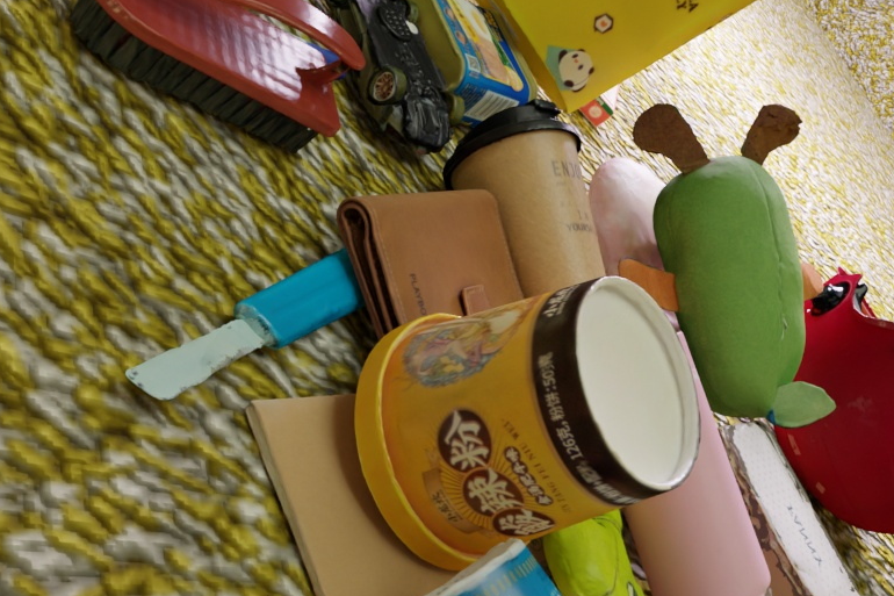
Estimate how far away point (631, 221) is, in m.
0.81
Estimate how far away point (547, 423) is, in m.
0.41
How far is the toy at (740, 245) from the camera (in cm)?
79.2
